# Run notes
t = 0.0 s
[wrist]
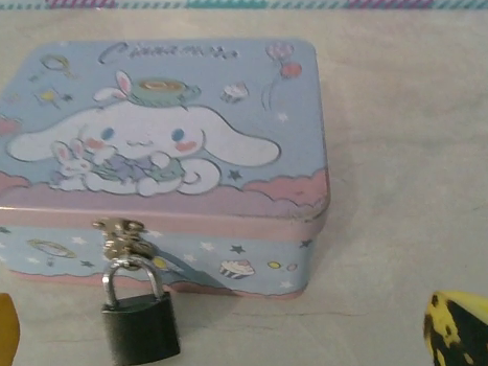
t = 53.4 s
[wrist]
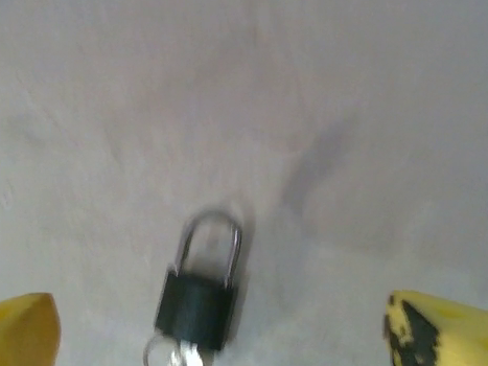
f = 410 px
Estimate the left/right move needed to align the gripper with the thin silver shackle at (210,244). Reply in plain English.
For the thin silver shackle at (210,244): 0.3 cm to the left.

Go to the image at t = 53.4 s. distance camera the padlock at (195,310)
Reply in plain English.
Maybe 17.3 cm.

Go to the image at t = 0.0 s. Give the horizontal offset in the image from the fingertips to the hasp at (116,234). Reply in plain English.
That's 4.5 cm to the left.

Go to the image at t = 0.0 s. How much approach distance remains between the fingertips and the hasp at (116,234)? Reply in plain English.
7.9 cm from the fingertips.

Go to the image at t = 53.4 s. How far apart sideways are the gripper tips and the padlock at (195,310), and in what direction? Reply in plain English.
0.9 cm to the left to line up with the padlock at (195,310).

